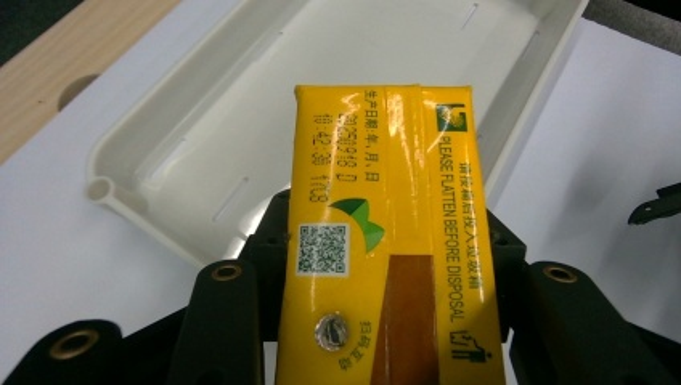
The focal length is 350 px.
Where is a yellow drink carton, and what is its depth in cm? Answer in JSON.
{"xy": [386, 233], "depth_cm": 7.8}
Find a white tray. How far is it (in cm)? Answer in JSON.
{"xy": [241, 121], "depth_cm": 24.8}
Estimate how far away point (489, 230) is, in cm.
8.6
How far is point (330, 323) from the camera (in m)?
0.07
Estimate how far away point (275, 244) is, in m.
0.08
